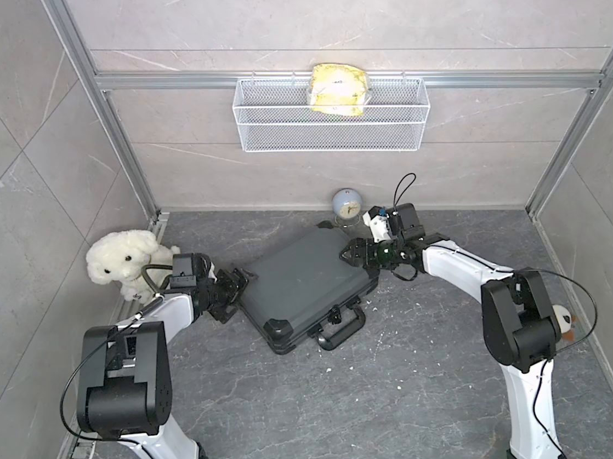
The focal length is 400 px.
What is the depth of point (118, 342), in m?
0.521
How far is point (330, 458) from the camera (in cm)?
79.6
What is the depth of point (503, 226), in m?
1.201
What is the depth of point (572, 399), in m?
0.868
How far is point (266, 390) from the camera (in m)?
0.883
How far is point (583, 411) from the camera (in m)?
0.854
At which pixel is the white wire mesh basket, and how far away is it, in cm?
(265, 118), 90.6 cm
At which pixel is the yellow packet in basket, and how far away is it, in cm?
(337, 90), 87.7 cm
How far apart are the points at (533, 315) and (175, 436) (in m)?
0.559
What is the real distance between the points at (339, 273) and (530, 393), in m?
0.480
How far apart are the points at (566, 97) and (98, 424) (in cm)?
116.7
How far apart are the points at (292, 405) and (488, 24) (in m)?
0.923
